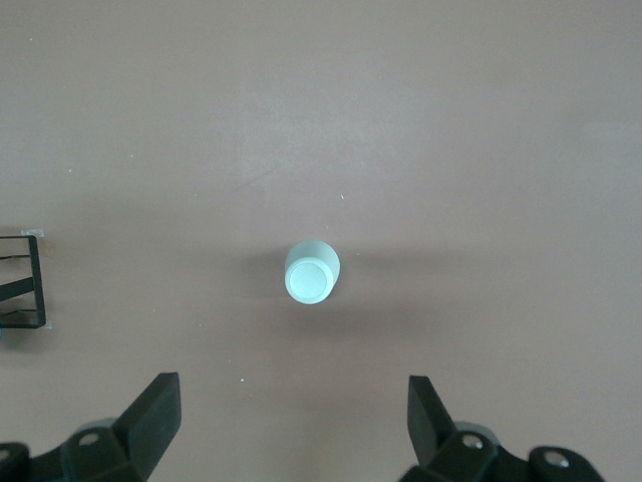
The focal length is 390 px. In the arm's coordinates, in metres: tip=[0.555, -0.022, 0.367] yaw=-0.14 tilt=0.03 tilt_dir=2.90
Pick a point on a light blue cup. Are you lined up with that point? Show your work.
Light blue cup: at (313, 265)
Where the gripper would land: (319, 266)
Offset right in the picture ~ -0.006 m
Offset up in the picture ~ 0.001 m
Picture right, in the arm's axes = (cos(yaw), sin(yaw)) = (cos(-0.14), sin(-0.14)) = (0.990, -0.140)
Picture up, in the arm's axes = (-sin(yaw), cos(yaw)) = (0.140, 0.990)
Move = offset right * picture right + offset up * picture up = -0.006 * (0.990, -0.140) + 0.001 * (0.140, 0.990) = (-0.006, 0.002) m
New position = tip + move = (0.555, -0.022) + (-0.006, 0.002) = (0.549, -0.020) m
Distance to move = sqrt((-0.006)**2 + 0.002**2) = 0.006 m
Lined up (within 0.02 m)? 0.006 < 0.02, so yes
